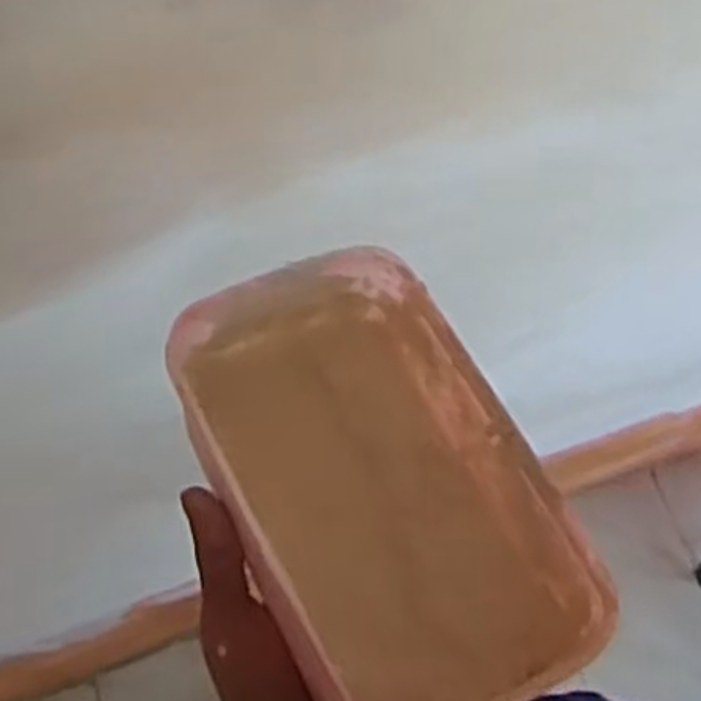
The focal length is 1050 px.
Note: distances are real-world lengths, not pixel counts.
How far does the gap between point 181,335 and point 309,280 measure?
58mm

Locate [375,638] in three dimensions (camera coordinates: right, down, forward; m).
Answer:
(0.010, 0.112, 0.419)

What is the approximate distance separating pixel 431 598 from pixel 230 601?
0.263 feet

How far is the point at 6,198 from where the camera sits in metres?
0.472

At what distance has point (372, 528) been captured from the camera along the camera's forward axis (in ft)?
1.447

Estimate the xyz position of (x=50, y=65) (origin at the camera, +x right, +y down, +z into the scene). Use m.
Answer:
(-0.116, -0.110, 0.403)

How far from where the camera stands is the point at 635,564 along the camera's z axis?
220.6 centimetres

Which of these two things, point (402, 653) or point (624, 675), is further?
point (624, 675)

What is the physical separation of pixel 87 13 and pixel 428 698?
284 millimetres

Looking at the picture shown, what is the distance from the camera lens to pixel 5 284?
0.523 meters

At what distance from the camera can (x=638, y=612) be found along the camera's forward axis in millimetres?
2216

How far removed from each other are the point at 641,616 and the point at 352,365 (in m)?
1.932

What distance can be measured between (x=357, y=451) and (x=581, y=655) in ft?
0.409

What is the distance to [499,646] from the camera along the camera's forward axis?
411mm

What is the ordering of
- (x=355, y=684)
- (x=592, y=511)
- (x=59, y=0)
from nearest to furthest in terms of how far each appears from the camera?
1. (x=59, y=0)
2. (x=355, y=684)
3. (x=592, y=511)

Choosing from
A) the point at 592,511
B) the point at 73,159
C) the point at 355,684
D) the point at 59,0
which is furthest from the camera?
the point at 592,511

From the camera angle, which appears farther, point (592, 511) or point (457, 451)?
point (592, 511)

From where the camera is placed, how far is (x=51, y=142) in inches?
17.69

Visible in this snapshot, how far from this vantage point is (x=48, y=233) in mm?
501

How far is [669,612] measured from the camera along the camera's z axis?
7.169 ft

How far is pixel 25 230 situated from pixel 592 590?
0.299 metres

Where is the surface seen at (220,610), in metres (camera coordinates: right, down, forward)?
(-0.052, 0.104, 0.429)

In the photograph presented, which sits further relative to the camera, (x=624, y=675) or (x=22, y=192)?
(x=624, y=675)
